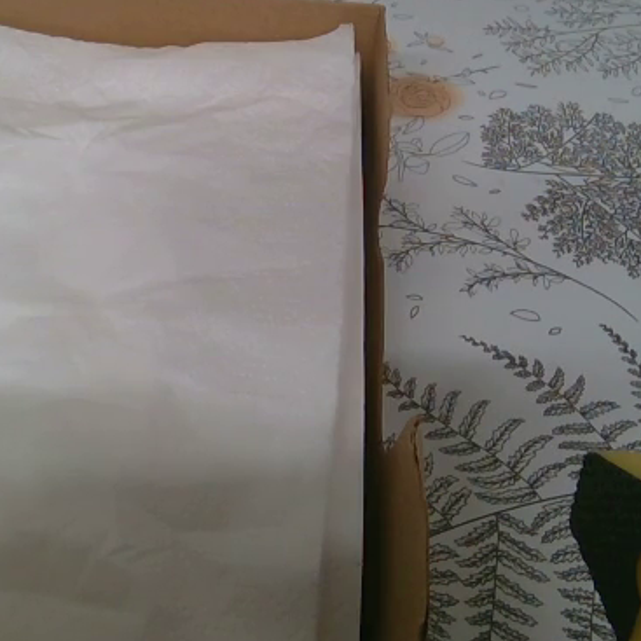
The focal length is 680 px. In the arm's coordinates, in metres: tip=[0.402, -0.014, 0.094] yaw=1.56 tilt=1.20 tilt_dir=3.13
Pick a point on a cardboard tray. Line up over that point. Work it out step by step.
Cardboard tray: pixel (379, 161)
Spot straight below the gripper: (245, 574)
Gap right in the picture ≈ 0.041 m
Gap up in the picture ≈ 0.110 m
Picture right, in the arm's axes = (cos(yaw), sin(yaw)) = (cos(1.56), sin(1.56)) = (0.011, 1.000)
Picture up, in the arm's axes = (-sin(yaw), cos(yaw)) = (-1.000, 0.011)
Move = gap right * picture right + gap up * picture up = 0.041 * (0.011, 1.000) + 0.110 * (-1.000, 0.011) = (-0.110, 0.042) m
New position = tip + move = (0.402, -0.014) + (-0.110, 0.042) = (0.292, 0.028) m
Distance to move = sqrt((-0.110)^2 + 0.042^2) = 0.118 m
Already lined up (within 0.02 m)? 0.118 >= 0.02, so no
